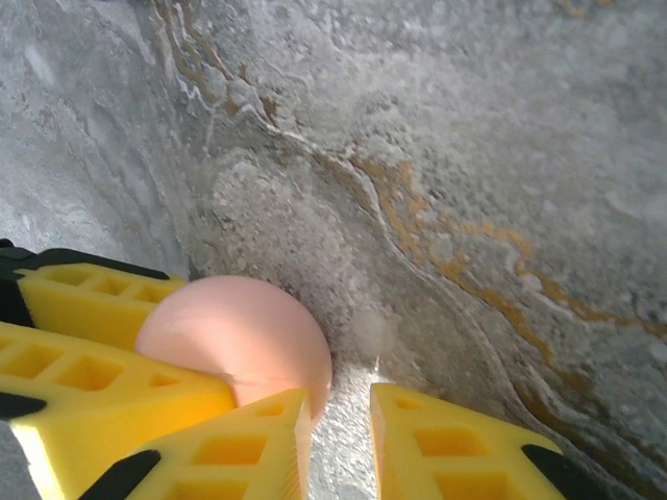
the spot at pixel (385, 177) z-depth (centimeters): 8.5
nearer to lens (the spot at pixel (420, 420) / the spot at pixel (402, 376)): spot at pixel (420, 420)
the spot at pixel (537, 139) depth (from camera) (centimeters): 6.5
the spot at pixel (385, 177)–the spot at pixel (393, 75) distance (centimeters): 2.0
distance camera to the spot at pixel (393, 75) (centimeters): 7.9
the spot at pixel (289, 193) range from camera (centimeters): 10.3
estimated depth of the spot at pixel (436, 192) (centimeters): 7.9
